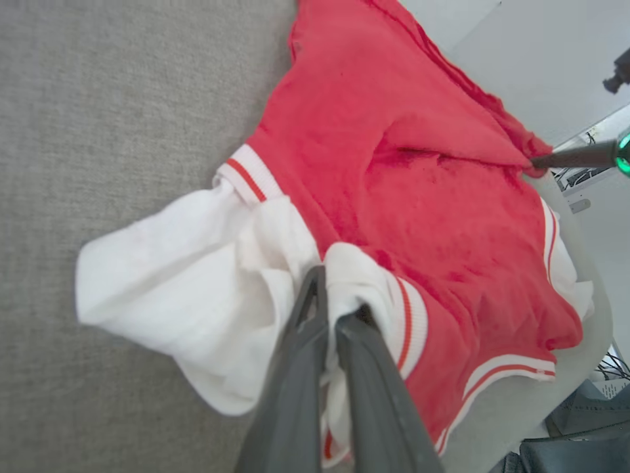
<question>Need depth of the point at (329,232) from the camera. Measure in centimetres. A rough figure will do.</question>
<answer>The point at (329,232) sits about 13 cm away.</answer>
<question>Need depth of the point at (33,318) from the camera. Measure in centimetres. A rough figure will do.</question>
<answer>The point at (33,318) sits about 9 cm away.</answer>
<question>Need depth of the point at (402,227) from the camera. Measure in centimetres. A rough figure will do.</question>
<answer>The point at (402,227) sits about 18 cm away.</answer>
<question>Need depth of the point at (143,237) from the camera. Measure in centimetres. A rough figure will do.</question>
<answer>The point at (143,237) sits about 10 cm away.</answer>
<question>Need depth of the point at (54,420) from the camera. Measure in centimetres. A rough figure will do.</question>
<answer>The point at (54,420) sits about 9 cm away.</answer>
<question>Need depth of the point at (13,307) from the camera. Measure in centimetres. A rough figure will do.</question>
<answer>The point at (13,307) sits about 9 cm away.</answer>
